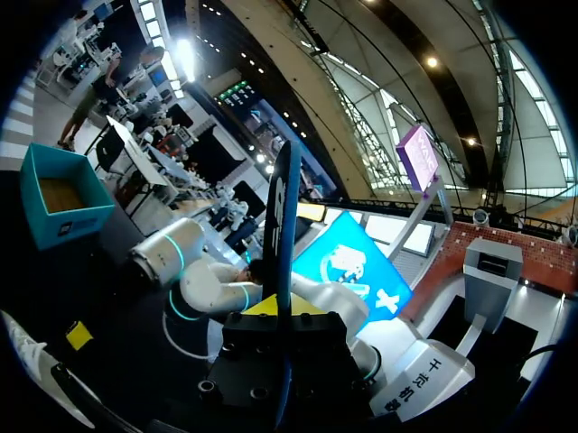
Of pixel (316, 252) and pixel (369, 133), the camera is closer to pixel (316, 252).
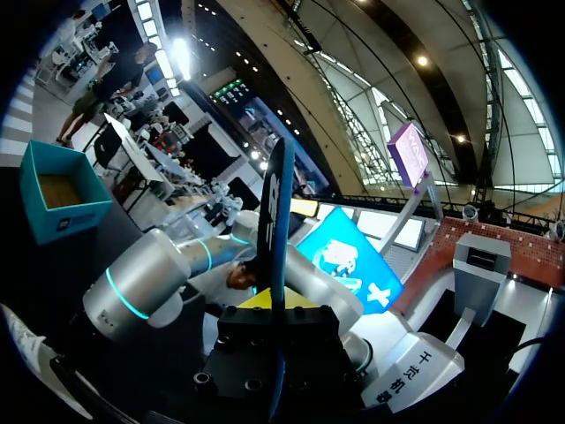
Of pixel (281, 94) and pixel (313, 193), the camera is closer to pixel (281, 94).
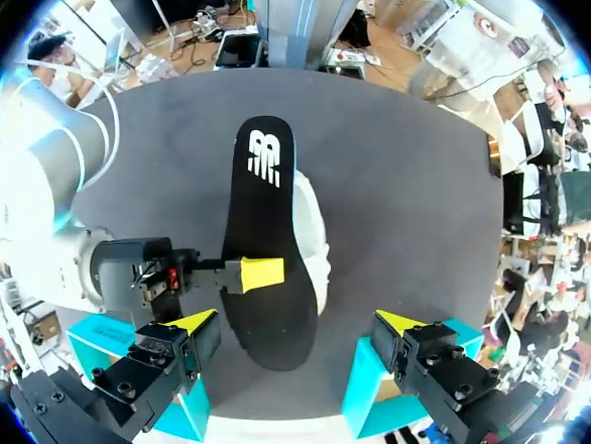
Of pixel (372, 357) and pixel (428, 295), the camera is closer to pixel (372, 357).
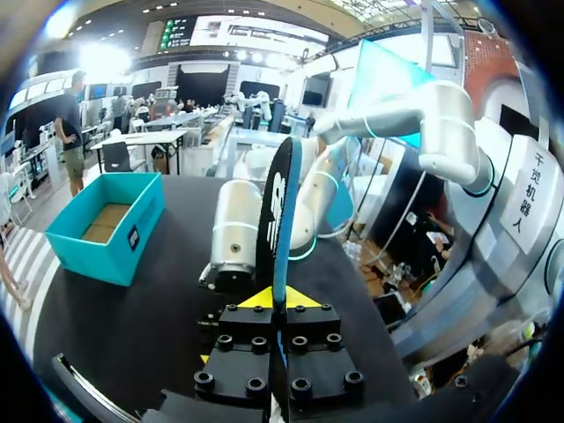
Of pixel (368, 264) and pixel (398, 335), the camera is closer to pixel (398, 335).
